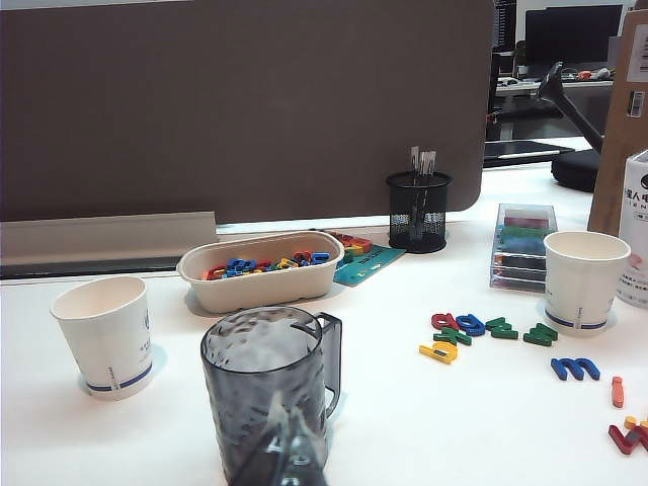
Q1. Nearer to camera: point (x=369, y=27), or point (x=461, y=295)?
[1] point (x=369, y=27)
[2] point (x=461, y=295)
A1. 2

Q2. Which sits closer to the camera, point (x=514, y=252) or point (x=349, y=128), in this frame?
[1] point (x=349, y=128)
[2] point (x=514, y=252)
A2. 2

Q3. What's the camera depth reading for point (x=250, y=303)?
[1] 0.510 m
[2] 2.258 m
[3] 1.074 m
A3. 1

